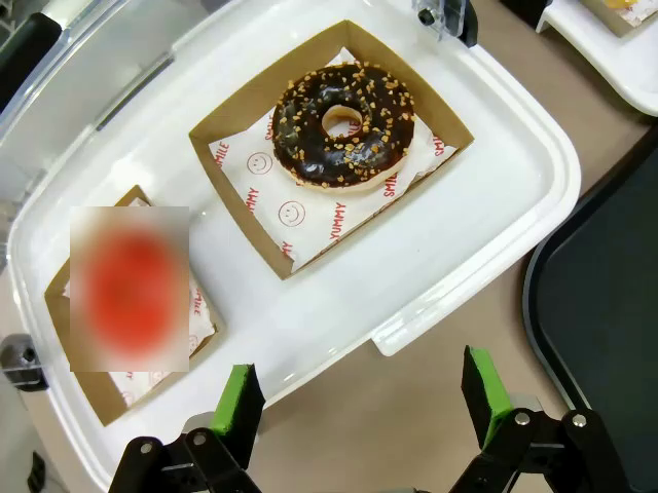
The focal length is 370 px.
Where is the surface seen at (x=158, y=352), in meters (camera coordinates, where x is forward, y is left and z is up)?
(0.243, 0.123, -0.073)

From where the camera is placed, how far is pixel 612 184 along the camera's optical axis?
0.208m

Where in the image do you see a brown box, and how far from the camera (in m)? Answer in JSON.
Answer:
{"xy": [234, 200], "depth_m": 0.243}

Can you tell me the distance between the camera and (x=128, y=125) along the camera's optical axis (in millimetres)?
296

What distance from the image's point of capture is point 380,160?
0.211 meters

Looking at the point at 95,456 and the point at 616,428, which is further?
the point at 95,456

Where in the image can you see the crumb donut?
(344,125)

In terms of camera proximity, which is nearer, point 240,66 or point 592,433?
point 592,433

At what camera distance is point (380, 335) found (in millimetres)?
214

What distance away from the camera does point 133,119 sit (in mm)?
295

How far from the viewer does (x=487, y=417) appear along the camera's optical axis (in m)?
0.098

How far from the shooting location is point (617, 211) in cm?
20.9

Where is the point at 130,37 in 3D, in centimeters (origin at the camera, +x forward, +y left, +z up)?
(24.6, 16.8, 18.1)

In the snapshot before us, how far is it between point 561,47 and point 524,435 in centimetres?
29.9

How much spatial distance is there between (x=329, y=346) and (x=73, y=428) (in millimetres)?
248

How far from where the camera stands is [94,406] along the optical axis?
241mm

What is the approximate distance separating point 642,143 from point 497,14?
0.523 ft

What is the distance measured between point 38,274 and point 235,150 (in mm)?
254

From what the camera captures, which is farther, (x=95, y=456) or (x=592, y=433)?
(x=95, y=456)
